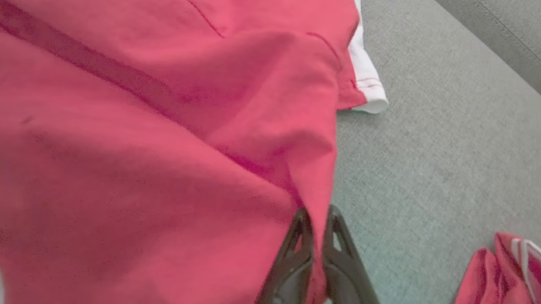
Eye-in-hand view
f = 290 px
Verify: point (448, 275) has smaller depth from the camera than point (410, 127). yes
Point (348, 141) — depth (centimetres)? 17.4 centimetres
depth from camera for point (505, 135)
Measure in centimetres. 20.8 centimetres
